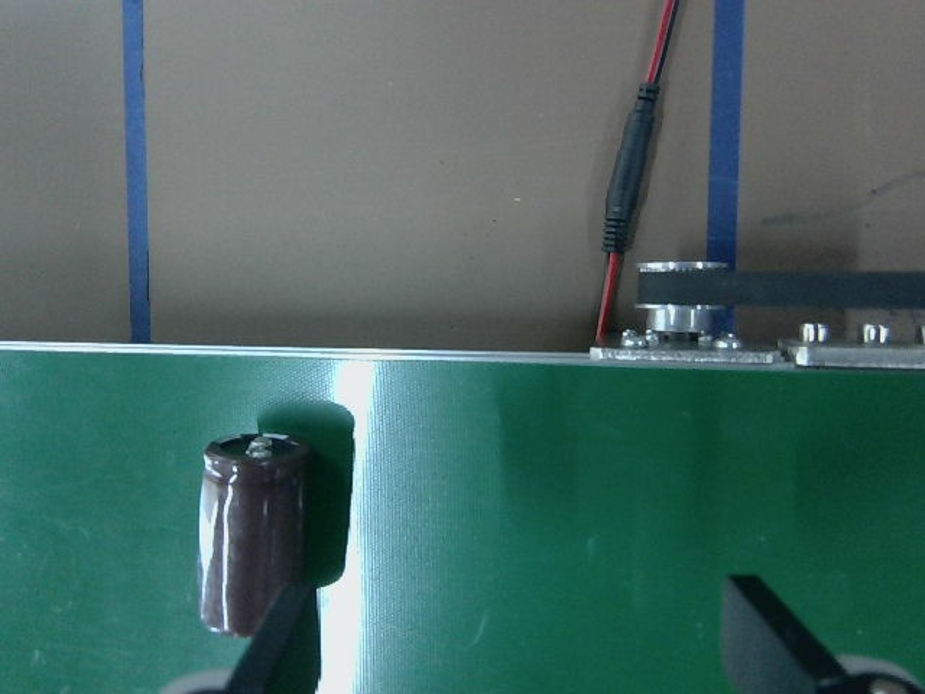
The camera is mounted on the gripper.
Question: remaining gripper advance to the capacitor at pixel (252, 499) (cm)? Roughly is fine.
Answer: 4

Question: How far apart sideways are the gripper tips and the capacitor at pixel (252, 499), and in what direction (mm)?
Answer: left: 74

